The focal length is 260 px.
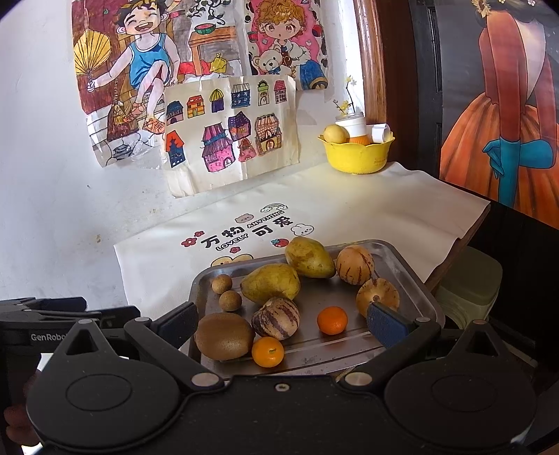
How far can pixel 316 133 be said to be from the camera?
71.4 centimetres

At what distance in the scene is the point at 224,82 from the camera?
1.636ft

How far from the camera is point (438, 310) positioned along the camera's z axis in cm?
25.1

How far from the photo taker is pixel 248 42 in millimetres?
487

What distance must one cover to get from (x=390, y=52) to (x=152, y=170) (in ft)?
2.349

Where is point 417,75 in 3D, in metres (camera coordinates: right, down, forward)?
(0.459, -0.564, 0.668)

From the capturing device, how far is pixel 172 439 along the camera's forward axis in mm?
36

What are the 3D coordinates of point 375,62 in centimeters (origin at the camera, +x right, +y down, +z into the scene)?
(26.1, -50.2, 57.6)

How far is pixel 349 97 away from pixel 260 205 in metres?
0.455

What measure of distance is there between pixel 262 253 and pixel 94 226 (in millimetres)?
385

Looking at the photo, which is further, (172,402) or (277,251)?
(277,251)

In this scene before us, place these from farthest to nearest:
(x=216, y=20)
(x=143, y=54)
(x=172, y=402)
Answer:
(x=216, y=20) > (x=143, y=54) > (x=172, y=402)

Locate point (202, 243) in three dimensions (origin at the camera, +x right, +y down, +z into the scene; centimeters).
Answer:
(-14.8, 0.2, 47.3)

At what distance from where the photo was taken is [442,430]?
3.4 cm

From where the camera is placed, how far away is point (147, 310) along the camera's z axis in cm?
33.7

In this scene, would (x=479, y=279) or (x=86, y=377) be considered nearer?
(x=86, y=377)

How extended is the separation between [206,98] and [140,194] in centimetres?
25.4

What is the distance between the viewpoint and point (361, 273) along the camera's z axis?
316mm

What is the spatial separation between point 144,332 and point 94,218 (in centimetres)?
53.4

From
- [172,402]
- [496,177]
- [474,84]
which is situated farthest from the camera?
[496,177]

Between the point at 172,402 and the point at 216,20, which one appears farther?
the point at 216,20

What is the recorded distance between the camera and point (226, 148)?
577 millimetres

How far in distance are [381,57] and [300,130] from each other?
1.072 feet
